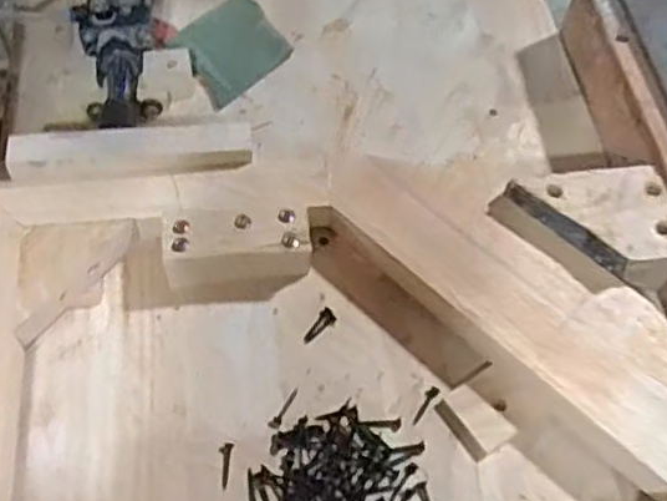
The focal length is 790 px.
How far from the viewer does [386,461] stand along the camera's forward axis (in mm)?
535

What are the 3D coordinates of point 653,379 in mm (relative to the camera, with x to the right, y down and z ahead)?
(196, 79, 533)

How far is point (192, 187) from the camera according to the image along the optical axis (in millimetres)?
581

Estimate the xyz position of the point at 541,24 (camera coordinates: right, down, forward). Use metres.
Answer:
(0.182, -0.202, 0.727)

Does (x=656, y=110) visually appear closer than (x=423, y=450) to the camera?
No

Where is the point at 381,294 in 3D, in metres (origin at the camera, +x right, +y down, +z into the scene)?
(0.033, 0.032, 0.589)

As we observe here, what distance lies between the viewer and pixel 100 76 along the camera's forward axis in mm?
644

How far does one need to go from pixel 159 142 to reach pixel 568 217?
29.3 cm

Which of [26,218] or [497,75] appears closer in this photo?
[26,218]

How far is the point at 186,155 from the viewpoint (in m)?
0.580

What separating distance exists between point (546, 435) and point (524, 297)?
0.298 ft

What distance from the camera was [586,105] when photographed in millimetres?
679

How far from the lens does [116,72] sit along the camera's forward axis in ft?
2.110

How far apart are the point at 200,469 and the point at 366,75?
0.362m

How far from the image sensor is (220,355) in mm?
564

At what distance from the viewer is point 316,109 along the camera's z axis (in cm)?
67.6

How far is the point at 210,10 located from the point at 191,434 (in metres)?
0.394

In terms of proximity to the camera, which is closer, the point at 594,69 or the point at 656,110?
the point at 656,110

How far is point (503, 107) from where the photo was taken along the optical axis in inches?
26.79

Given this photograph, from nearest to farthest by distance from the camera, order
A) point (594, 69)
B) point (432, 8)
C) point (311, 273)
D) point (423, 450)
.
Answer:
point (423, 450), point (311, 273), point (594, 69), point (432, 8)

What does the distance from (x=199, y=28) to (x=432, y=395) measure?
383 millimetres

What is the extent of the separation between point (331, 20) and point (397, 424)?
0.372 meters

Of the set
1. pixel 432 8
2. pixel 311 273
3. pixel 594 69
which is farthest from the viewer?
pixel 432 8
